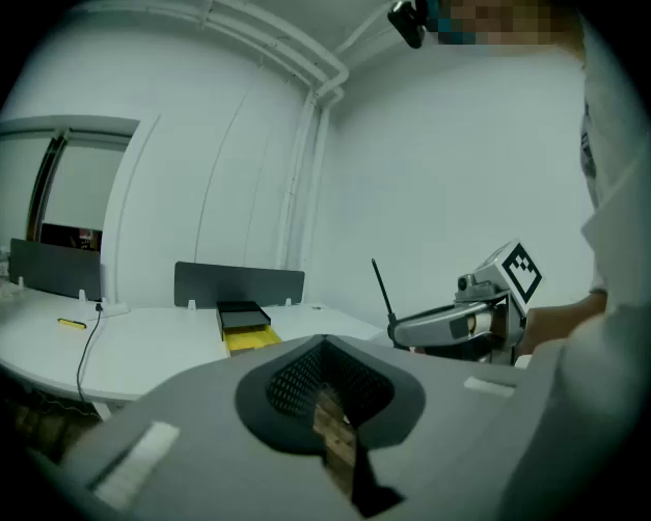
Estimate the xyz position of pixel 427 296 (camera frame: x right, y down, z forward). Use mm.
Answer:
(540, 192, 742)

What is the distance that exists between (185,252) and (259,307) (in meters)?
0.54

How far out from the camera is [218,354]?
41.1cm

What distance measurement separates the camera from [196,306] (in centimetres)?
67.6

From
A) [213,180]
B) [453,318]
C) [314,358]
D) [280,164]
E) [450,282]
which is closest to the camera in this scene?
[314,358]

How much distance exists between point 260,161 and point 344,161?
76.0 cm

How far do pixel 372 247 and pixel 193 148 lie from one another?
4.296 feet

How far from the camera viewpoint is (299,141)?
1073 mm

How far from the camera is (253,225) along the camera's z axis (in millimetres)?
982

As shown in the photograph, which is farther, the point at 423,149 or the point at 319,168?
the point at 319,168

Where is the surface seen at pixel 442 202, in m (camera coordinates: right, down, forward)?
(0.645, -0.314, 0.716)

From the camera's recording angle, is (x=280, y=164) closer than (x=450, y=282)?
No

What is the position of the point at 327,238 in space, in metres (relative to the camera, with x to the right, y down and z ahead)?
(0.018, -0.196, 1.358)

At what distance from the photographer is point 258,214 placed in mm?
993

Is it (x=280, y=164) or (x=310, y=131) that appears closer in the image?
(x=280, y=164)

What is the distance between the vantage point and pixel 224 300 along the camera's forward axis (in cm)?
77.9

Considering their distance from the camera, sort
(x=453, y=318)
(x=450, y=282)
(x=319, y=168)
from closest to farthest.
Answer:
(x=453, y=318), (x=450, y=282), (x=319, y=168)

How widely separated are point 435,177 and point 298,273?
1.07m

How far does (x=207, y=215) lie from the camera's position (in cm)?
77.7

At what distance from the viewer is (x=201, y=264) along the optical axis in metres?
0.68

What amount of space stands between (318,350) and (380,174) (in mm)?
1217

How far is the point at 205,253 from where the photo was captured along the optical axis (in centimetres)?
78.8

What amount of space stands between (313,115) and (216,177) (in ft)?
3.85
